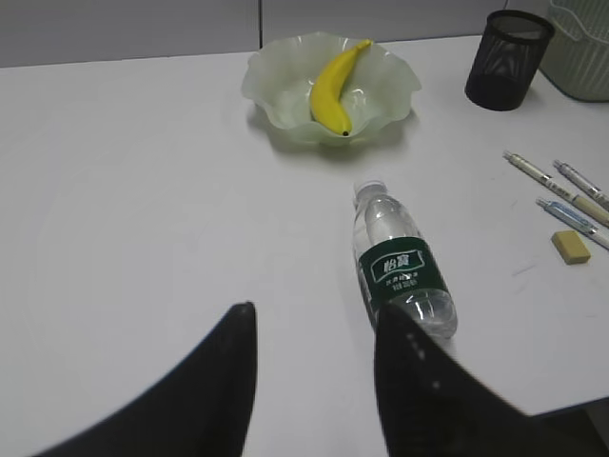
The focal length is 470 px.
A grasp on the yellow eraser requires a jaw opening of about 2.5 centimeters.
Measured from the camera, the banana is 52.2 centimeters away.
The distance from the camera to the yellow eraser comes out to 45.8 centimeters.
